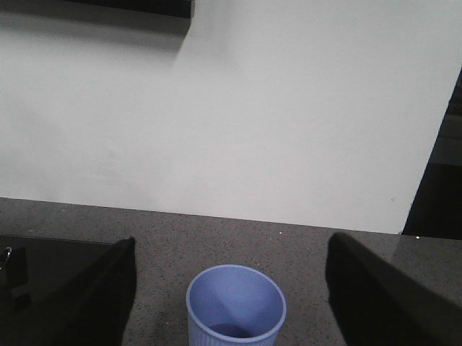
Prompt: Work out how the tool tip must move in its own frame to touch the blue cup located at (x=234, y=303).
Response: Right 0.3 cm, down 16.9 cm and forward 16.9 cm.

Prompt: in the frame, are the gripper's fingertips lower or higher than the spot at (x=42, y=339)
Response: Higher.

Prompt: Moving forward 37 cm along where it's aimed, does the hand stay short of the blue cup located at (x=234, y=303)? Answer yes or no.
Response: No.

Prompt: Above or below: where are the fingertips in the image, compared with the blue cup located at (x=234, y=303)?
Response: Above.

